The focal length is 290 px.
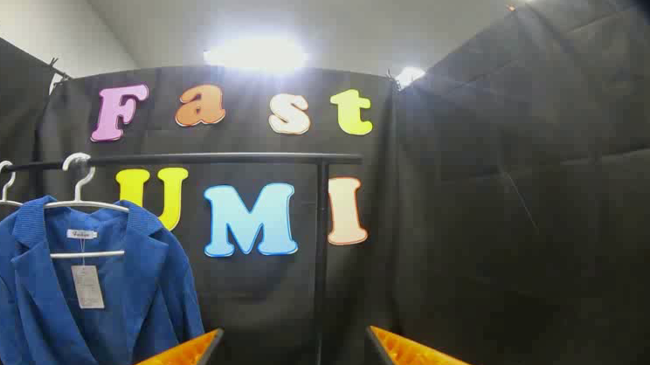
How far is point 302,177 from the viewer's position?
44.17 inches

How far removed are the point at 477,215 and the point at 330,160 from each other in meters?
0.574

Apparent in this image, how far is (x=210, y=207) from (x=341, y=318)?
0.722m

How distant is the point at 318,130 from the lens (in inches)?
47.18

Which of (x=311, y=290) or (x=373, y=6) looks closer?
(x=311, y=290)

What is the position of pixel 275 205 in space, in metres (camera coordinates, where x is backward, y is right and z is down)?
(-1.064, -0.190, 0.101)

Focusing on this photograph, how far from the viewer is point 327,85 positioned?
1276mm

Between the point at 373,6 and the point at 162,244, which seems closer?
the point at 162,244

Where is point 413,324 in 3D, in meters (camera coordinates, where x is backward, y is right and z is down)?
(-0.861, 0.339, 0.573)

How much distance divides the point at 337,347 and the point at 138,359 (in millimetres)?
861

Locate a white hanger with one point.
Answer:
(84, 203)

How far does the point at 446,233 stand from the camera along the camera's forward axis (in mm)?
851

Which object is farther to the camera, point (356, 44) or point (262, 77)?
point (356, 44)

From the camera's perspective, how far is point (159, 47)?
223.9 cm

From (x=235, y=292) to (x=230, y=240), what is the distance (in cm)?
22.8

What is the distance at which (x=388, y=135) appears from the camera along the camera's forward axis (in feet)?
4.124

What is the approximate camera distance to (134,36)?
1954 mm

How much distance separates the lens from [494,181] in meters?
0.700
